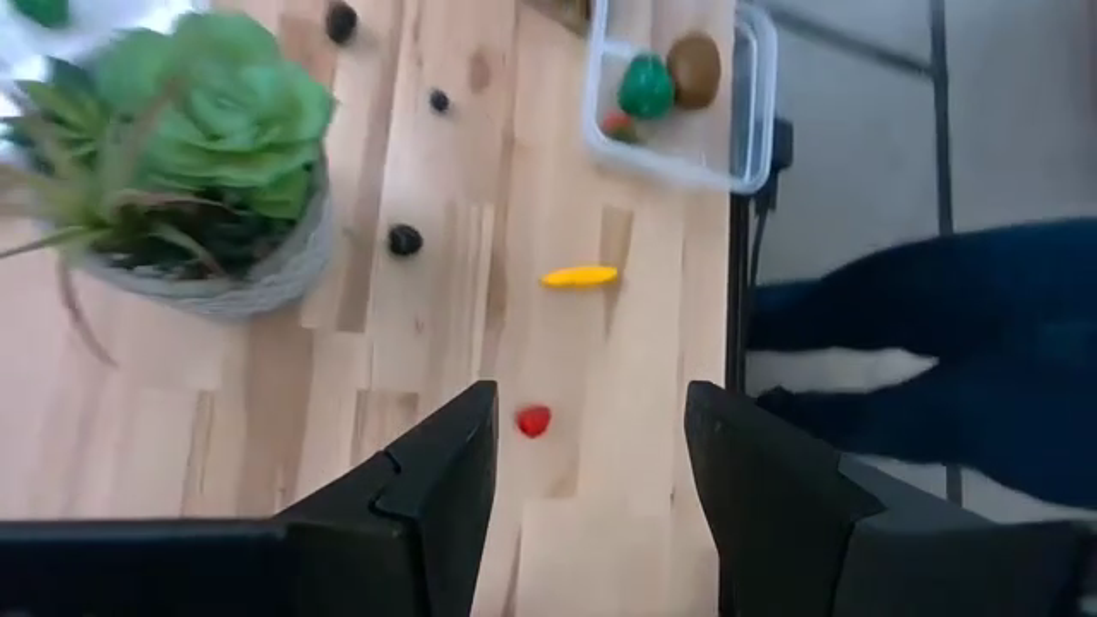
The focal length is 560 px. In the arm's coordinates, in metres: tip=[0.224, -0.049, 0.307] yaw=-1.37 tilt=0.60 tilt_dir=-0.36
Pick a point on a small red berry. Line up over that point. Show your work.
Small red berry: at (535, 417)
Spot straight below the gripper: (418, 400)
Gap right in the picture ≈ 0.089 m
Gap up in the picture ≈ -0.013 m
Picture right, in the arm's axes = (cos(yaw), sin(yaw)) = (cos(-1.37), sin(-1.37)) = (0.199, -0.980)
Picture up, in the arm's axes = (-sin(yaw), cos(yaw)) = (0.980, 0.199)
Move = gap right × picture right + gap up × picture up = 0.089 × (0.199, -0.980) + (-0.013) × (0.980, 0.199) = (0.005, -0.090) m
Goal = tip + move = (0.224, -0.049) + (0.005, -0.090) = (0.229, -0.139) m
Length of the move = √(0.005² + (-0.090)²) = 0.090 m
Already lined up (within 0.02 m)? 0.090 ≥ 0.02, so no
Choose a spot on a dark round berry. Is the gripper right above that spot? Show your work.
Dark round berry: at (405, 239)
Spot straight below the gripper: (418, 400)
Gap right in the picture ≈ -0.015 m
Gap up in the picture ≈ 0.117 m
Picture right, in the arm's axes = (cos(yaw), sin(yaw)) = (cos(-1.37), sin(-1.37)) = (0.199, -0.980)
Picture up, in the arm's axes = (-sin(yaw), cos(yaw)) = (0.980, 0.199)
Move = gap right × picture right + gap up × picture up = -0.015 × (0.199, -0.980) + 0.117 × (0.980, 0.199) = (0.112, 0.038) m
Goal = tip + move = (0.224, -0.049) + (0.112, 0.038) = (0.336, -0.011) m
Length of the move = √(0.112² + 0.038²) = 0.118 m
Lined up (within 0.02 m)? 0.118 ≥ 0.02, so no
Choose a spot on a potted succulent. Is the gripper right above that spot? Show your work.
Potted succulent: at (165, 177)
Spot straight below the gripper: (418, 400)
Gap right in the picture ≈ -0.126 m
Gap up in the picture ≈ 0.095 m
Picture right, in the arm's axes = (cos(yaw), sin(yaw)) = (cos(-1.37), sin(-1.37)) = (0.199, -0.980)
Picture up, in the arm's axes = (-sin(yaw), cos(yaw)) = (0.980, 0.199)
Move = gap right × picture right + gap up × picture up = -0.126 × (0.199, -0.980) + 0.095 × (0.980, 0.199) = (0.068, 0.142) m
Goal = tip + move = (0.224, -0.049) + (0.068, 0.142) = (0.292, 0.093) m
Length of the move = √(0.068² + 0.142²) = 0.157 m
Lined up (within 0.02 m)? 0.157 ≥ 0.02, so no
